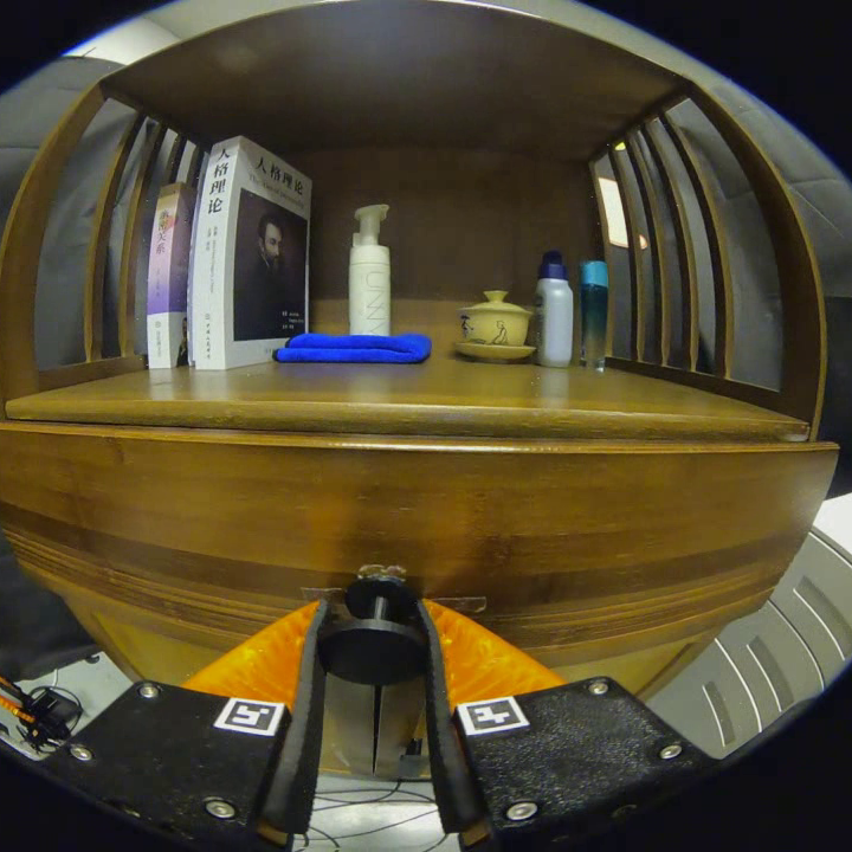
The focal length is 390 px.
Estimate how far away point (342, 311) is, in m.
0.482
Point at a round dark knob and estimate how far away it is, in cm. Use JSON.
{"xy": [373, 644], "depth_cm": 10.6}
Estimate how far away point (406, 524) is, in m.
0.141
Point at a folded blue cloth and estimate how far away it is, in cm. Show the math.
Pixel: (355, 348)
Opposite edges: (279, 348), (430, 348)
Span in the image = 430 − 279 = 151 px
Actual span ≈ 14.4 cm
Depth = focal length × actual span / span in the image = 390 × 14.4 / 151 = 37.2 cm
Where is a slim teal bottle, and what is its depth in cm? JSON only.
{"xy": [594, 310], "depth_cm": 36.1}
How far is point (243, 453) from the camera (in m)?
0.139
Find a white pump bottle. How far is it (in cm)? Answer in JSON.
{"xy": [369, 278], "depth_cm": 36.9}
